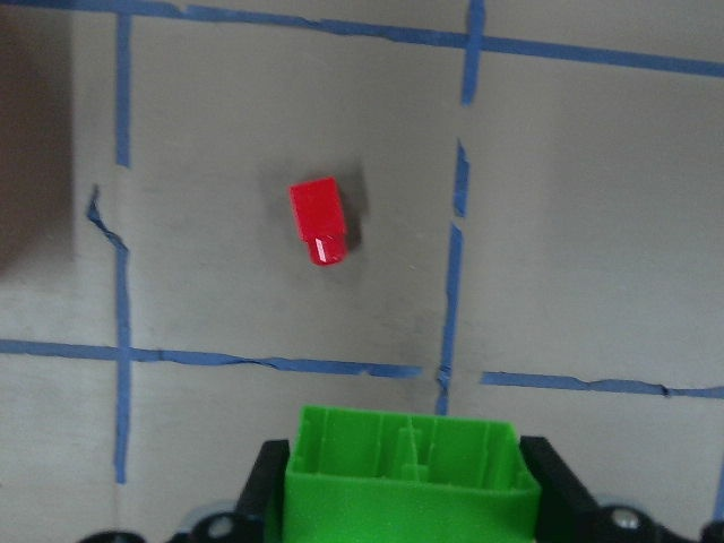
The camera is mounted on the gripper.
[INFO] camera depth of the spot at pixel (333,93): 36 centimeters
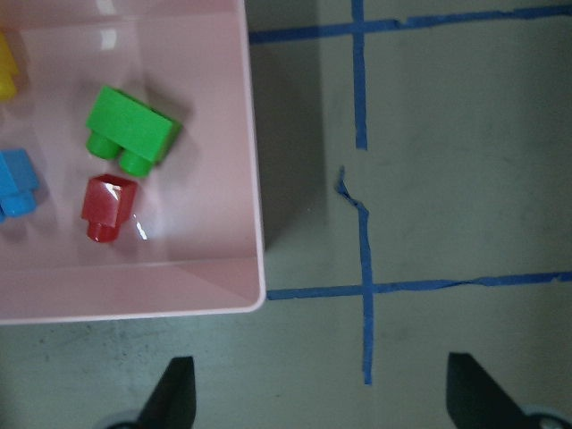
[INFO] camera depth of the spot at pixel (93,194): 35 centimeters
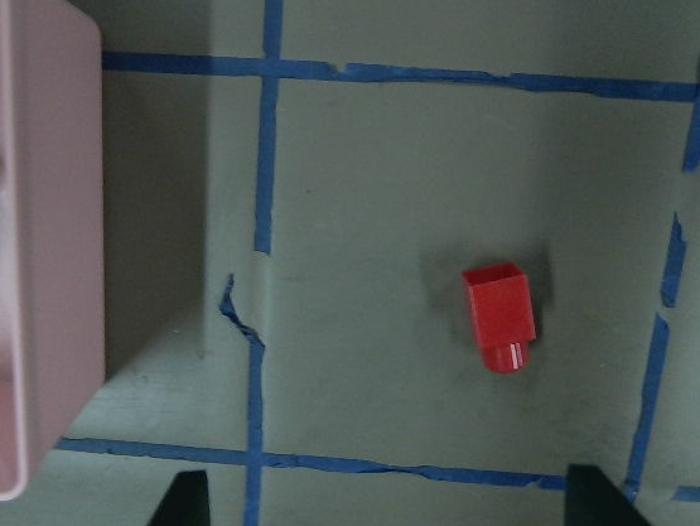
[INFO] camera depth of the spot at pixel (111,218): 34 centimeters
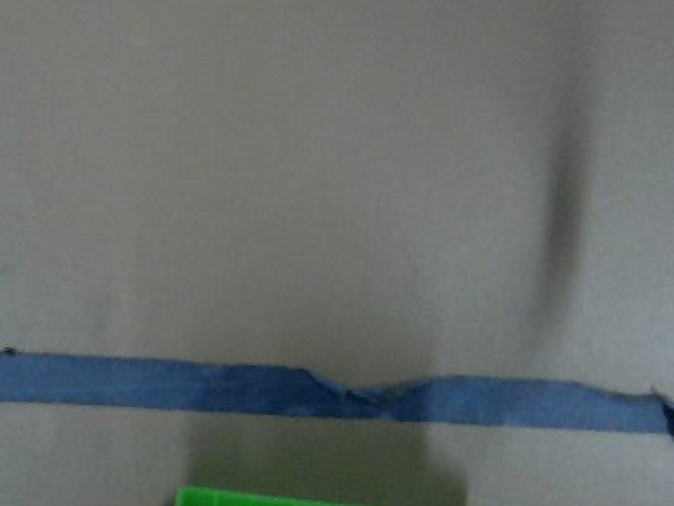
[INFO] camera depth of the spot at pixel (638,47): 14 centimeters
